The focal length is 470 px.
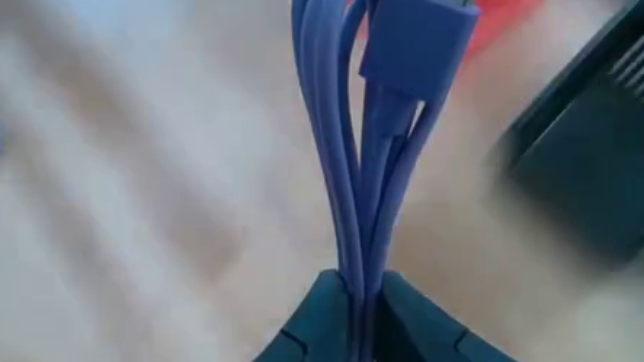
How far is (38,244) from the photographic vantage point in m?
0.280

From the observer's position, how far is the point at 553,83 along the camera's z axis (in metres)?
0.284

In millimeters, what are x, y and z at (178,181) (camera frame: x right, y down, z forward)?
(-90, 0, 296)

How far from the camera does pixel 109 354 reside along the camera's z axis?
0.846 feet

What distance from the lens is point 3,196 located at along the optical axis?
29.0 centimetres

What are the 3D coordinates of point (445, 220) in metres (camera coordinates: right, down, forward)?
(0.076, 0.024, 0.288)

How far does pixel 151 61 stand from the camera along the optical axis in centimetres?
32.7

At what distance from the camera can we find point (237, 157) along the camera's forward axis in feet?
0.990

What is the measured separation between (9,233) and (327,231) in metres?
0.194

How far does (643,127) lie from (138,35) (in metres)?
0.339

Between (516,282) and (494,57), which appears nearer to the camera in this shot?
(516,282)

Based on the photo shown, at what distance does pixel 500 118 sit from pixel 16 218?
12.30 inches

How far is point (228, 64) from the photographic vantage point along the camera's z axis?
0.326 m

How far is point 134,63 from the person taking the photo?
1.069ft

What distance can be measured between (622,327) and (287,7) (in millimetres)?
297

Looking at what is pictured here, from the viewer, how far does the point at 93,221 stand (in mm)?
285

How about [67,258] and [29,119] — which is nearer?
[67,258]

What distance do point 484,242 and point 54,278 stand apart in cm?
25.7

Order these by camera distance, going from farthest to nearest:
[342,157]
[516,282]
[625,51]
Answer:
[625,51] → [516,282] → [342,157]

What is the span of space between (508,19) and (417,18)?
0.291 meters

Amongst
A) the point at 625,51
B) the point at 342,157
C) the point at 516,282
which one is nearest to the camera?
the point at 342,157

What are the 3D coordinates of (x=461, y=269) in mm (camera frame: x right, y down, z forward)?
(83, 53, 277)
